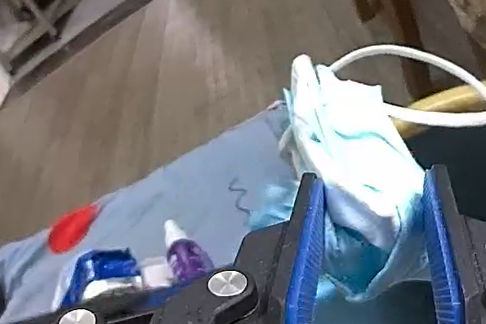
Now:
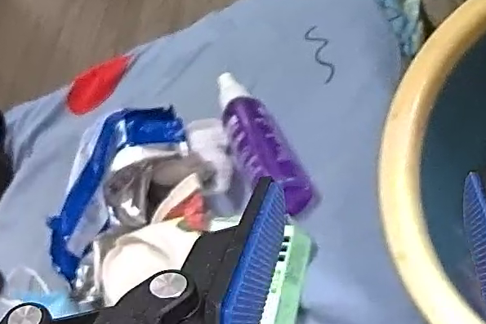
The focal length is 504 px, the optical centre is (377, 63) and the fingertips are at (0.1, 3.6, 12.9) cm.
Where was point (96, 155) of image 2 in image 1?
[72, 287]
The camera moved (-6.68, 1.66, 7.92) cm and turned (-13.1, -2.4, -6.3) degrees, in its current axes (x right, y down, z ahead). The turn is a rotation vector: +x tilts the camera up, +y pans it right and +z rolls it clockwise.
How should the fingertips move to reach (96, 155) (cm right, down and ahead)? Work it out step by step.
Same point in image 1: (72, 287)
Lens distortion: too large to triangulate
Estimated depth ~ 30.9 cm
Right of the camera ~ -19.6 cm
Down from the camera ~ 6.4 cm
Offset = (right, down, depth) - fingertips = (-19.6, 6.4, 30.9) - (0.1, 3.6, 12.9) = (-19.7, 2.8, 18.0) cm
Between the fingers? no
